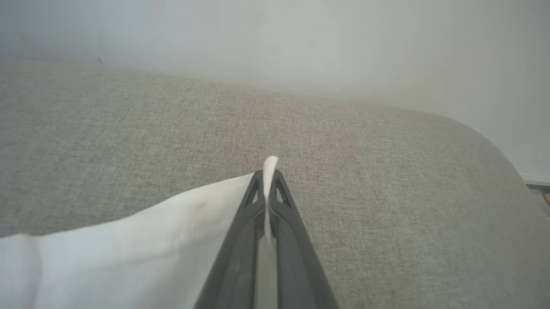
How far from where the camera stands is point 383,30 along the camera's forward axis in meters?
0.257

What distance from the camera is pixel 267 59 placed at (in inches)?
11.47

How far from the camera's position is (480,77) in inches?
12.12

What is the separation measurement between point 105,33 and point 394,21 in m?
0.359

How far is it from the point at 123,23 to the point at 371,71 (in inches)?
13.03

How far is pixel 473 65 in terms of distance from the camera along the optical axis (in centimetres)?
29.3

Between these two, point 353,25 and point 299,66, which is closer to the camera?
point 353,25

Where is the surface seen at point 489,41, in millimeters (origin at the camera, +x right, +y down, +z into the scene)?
(282, -169, 262)

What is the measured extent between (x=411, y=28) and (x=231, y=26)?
0.727ft

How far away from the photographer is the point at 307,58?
28.9cm

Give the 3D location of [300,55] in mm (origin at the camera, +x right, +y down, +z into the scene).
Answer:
(34, -155, 286)

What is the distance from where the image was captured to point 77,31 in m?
0.254

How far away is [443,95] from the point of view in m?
0.340

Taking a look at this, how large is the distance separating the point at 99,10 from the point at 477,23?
17.96 inches

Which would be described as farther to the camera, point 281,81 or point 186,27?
point 281,81

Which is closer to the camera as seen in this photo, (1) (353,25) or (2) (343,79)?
(1) (353,25)

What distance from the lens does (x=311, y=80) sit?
1.044ft

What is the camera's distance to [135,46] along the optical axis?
0.896ft

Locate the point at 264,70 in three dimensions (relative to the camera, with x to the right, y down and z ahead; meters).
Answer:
(-0.016, -0.144, 0.305)

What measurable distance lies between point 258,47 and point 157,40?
0.130m

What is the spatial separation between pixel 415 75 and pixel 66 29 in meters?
0.478
